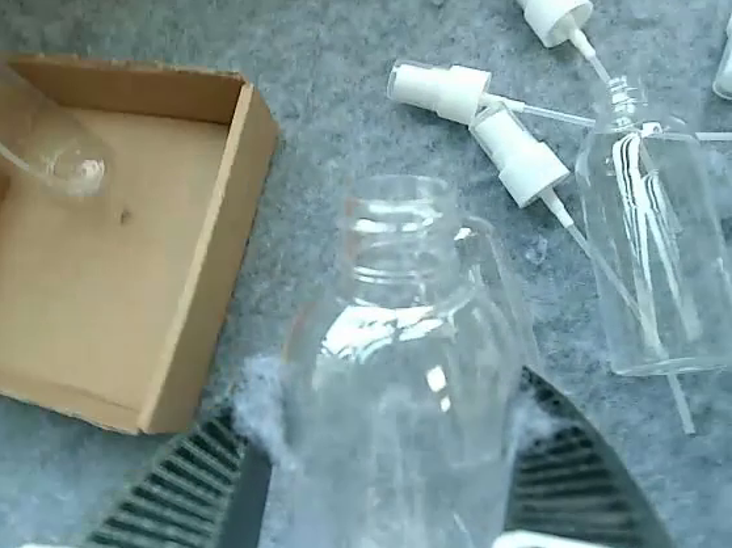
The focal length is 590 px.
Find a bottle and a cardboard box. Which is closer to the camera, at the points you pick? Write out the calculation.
Bottle: pixel (648, 206), depth ≈ 24.0 cm
Cardboard box: pixel (80, 317), depth ≈ 29.5 cm
Depths: 24.0 < 29.5
Closer: bottle
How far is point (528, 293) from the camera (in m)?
0.244
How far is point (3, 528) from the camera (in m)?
0.279
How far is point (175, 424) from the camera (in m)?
0.251
